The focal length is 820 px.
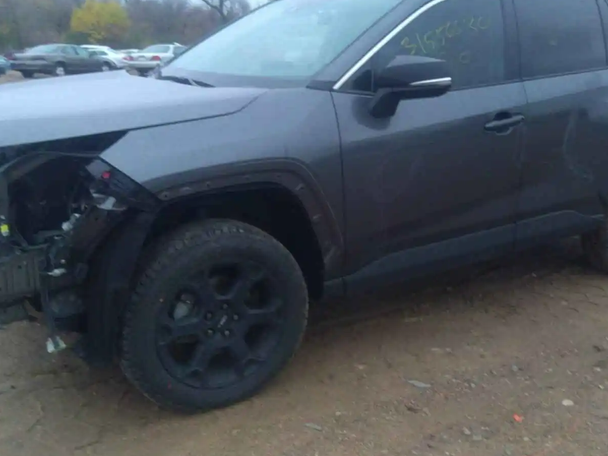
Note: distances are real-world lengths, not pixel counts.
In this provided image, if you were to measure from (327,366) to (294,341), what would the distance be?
41cm

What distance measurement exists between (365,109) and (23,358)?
208 centimetres

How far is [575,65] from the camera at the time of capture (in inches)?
183

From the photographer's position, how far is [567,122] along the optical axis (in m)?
4.50

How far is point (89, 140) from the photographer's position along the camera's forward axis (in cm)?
319

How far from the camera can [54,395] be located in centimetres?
379

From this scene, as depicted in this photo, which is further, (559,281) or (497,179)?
(559,281)

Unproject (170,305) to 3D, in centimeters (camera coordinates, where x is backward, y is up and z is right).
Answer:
(-337, -32, -54)

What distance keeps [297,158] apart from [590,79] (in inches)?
84.3

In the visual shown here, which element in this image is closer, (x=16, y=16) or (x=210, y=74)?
(x=210, y=74)

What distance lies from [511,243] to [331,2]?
165cm

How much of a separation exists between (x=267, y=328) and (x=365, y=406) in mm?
558

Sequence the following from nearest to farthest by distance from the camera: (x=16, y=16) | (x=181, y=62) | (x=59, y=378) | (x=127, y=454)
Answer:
(x=127, y=454) → (x=59, y=378) → (x=181, y=62) → (x=16, y=16)

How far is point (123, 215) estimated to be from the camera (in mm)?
3242

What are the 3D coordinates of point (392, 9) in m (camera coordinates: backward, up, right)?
(-4.01, 1.08, 0.44)

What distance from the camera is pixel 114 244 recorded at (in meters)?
3.27

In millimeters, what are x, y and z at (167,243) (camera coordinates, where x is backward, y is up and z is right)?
(-3344, -63, -549)

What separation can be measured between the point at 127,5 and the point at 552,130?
2577 inches

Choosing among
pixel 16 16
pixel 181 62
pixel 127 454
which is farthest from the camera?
pixel 16 16

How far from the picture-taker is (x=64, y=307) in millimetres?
3306

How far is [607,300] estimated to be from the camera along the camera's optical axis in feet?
15.9

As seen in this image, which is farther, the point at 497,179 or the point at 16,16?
the point at 16,16

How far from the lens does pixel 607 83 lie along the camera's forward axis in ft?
15.5
